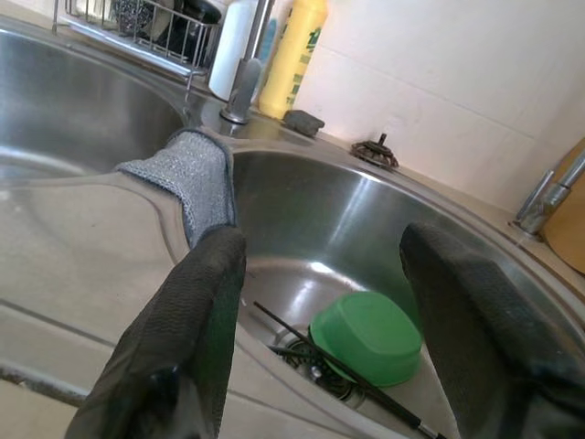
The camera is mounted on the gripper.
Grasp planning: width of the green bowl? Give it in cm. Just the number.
12.7
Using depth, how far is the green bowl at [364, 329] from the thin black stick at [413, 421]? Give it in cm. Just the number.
10.7
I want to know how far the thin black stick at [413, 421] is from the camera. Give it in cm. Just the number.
39.9
